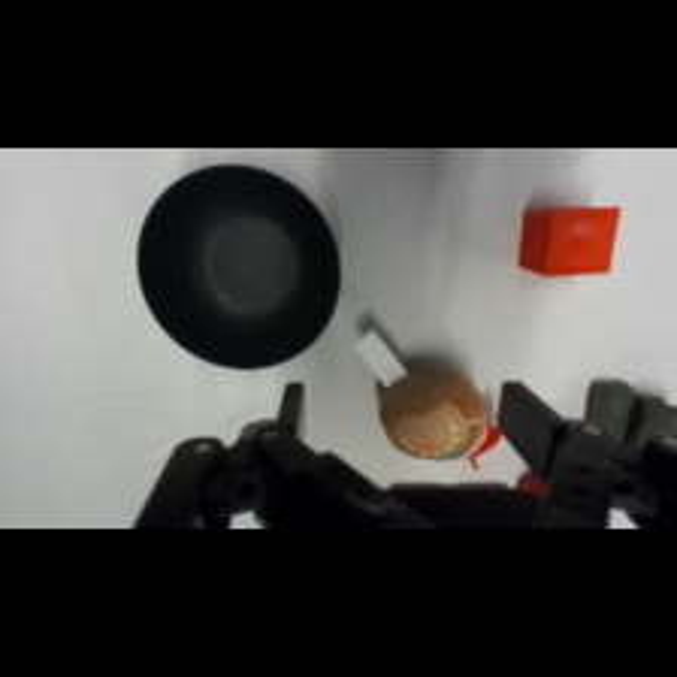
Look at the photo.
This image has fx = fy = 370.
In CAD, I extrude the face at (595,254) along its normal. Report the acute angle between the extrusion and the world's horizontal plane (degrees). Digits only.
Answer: 85
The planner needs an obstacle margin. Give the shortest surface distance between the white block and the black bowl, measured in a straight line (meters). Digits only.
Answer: 0.041
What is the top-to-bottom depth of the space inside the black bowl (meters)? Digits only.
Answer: 0.061
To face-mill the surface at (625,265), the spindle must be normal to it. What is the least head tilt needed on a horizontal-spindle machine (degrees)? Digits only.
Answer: 90
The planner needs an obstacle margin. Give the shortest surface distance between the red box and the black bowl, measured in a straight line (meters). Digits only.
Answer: 0.174
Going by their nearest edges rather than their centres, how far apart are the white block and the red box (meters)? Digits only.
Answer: 0.146
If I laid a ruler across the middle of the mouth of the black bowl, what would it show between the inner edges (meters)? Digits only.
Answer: 0.165
